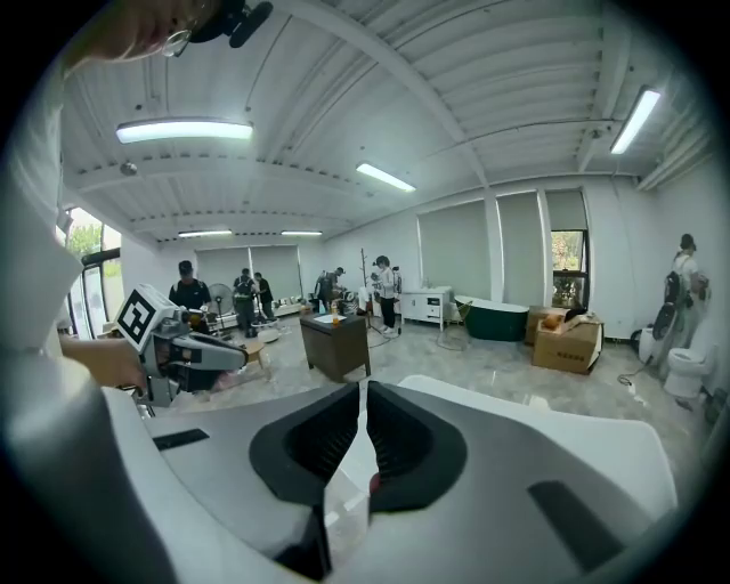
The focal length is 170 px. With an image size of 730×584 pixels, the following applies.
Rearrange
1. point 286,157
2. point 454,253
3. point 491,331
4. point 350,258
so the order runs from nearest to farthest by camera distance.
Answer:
1. point 286,157
2. point 491,331
3. point 454,253
4. point 350,258

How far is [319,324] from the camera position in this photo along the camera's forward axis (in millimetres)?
1848

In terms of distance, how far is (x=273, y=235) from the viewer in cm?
510.5

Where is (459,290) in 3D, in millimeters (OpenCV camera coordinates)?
(2028, -84, 3529)

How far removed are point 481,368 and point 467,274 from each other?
2.14 metres

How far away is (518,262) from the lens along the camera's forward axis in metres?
2.62

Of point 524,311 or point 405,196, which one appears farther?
point 405,196

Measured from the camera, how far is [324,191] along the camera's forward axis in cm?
300.9

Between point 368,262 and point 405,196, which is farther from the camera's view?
point 368,262

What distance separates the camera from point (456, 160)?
7.056ft

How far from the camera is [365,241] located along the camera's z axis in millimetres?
5166

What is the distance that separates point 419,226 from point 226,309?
5.25 meters

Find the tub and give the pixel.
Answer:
[548,429]

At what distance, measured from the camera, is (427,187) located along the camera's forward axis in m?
3.16

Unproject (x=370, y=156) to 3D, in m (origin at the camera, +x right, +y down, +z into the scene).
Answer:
(0.047, -1.959, 2.079)

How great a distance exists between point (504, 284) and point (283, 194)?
4628 mm

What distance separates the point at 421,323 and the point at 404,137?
3.54 meters

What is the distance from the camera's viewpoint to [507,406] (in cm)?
66.1
